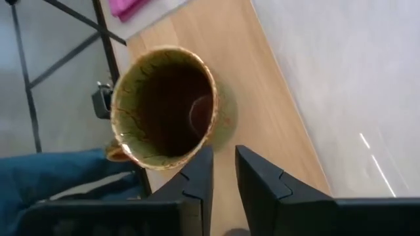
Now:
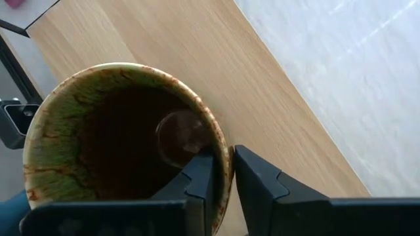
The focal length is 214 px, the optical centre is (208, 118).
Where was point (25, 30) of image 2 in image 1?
[125, 41]
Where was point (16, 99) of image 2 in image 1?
[108, 85]
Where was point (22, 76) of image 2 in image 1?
[115, 70]
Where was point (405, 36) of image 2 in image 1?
out of view
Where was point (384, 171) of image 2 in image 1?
hidden
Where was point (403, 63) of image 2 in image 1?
out of view
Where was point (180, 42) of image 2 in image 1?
[223, 67]
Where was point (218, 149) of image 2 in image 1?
moved
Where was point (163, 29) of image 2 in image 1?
[213, 55]
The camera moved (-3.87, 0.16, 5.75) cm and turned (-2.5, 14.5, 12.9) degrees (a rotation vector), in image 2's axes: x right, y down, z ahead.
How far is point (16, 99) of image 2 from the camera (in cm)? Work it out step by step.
Same point in image 1: (108, 85)
Lens distortion: small
Without the rotation = (108, 85) rotated by (2.5, -14.5, -12.9) degrees = (23, 103)
Disparity in x = 23 - 16 = 7 px, too small to triangulate
Depth ≈ 26.0 cm
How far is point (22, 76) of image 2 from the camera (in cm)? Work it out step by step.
Same point in image 1: (115, 70)
Lens distortion: small
Without the rotation = (115, 70) rotated by (2.5, -14.5, -12.9) degrees = (28, 84)
Disparity in y = 84 - 76 = 8 px, too small to triangulate
Depth ≈ 27.8 cm
